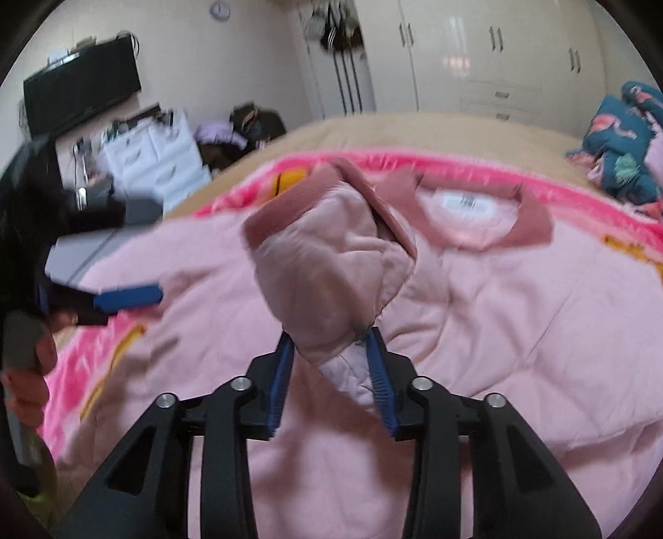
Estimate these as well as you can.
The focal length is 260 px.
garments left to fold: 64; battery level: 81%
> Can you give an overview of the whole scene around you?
You are in a bedroom, looking over a bed where a pink garment is spread on a pink patterned cover, with part of the garment held in your gripper. A second gripper with a person's hand on it is at the left edge. Behind the bed are white cabinets, a white set of drawers with things piled around it, and a wall-mounted TV.
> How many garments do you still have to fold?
64 garments
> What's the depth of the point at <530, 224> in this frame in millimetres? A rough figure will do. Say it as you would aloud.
Two hundred seven millimetres
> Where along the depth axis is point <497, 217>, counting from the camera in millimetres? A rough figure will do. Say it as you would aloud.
Two hundred forty-nine millimetres
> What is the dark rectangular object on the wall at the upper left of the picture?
A flat-screen TV
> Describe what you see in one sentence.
A black gripper with blue-lined fingertips is pinching part of a pale pink garment laid out on a bed, with another gripper held by a hand at the left.
